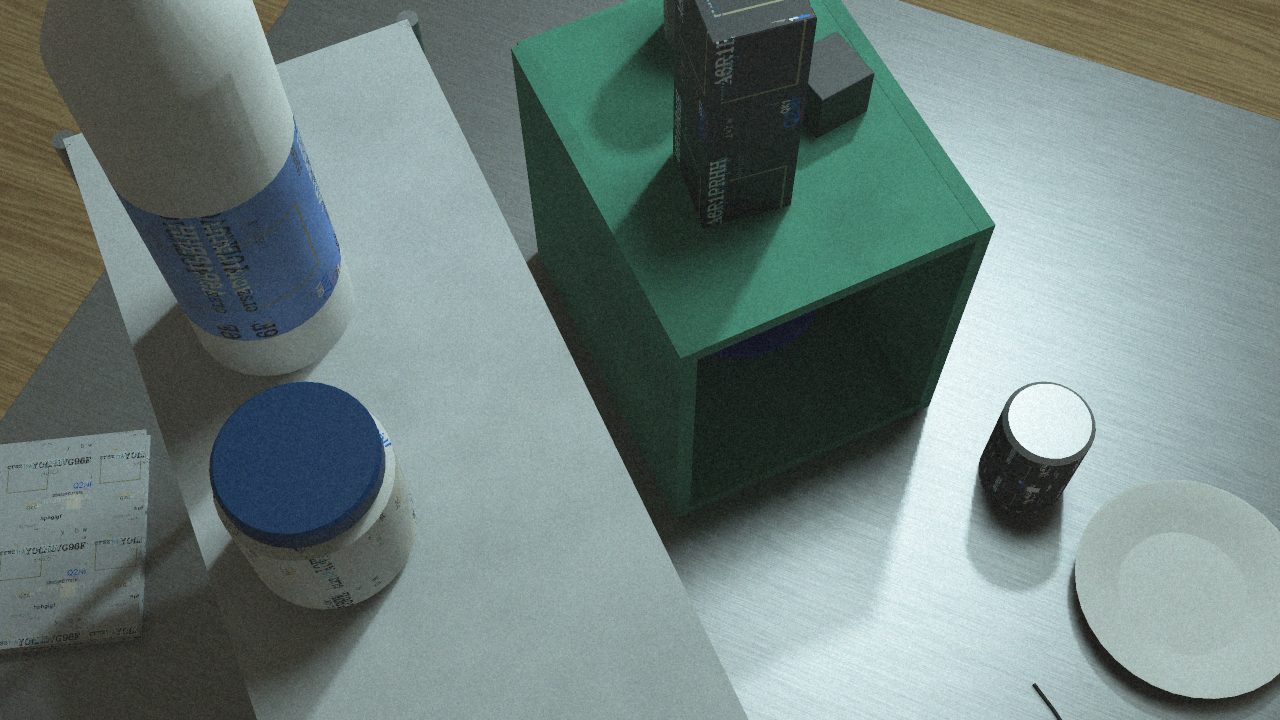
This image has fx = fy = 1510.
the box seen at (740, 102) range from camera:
0.95 m
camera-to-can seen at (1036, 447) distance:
1.19 m
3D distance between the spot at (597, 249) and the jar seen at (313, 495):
0.50 m
